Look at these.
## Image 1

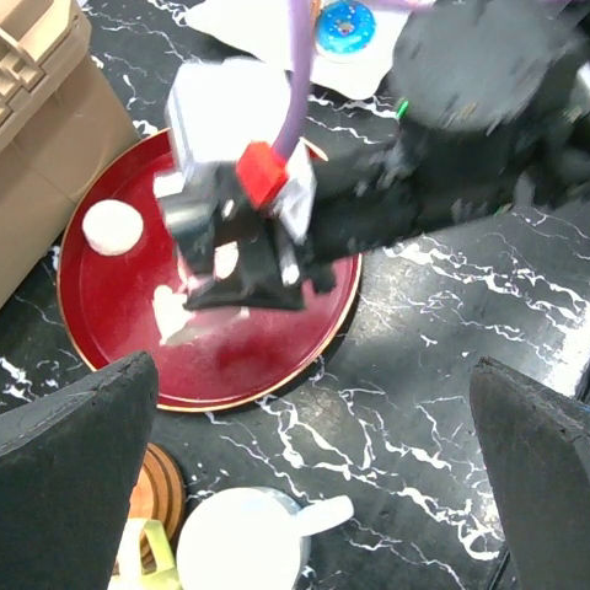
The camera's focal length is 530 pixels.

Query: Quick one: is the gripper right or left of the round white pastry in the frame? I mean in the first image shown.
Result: right
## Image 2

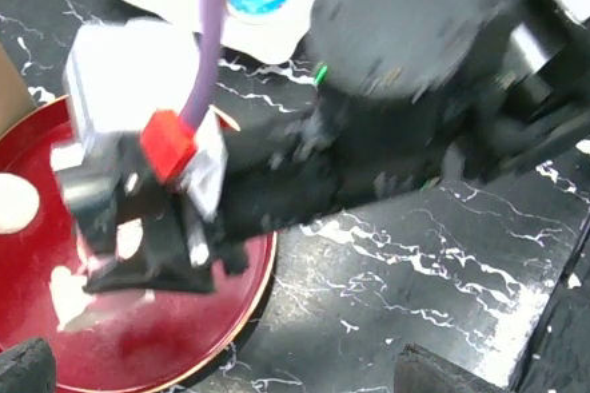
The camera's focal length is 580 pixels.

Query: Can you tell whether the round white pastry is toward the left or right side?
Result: left
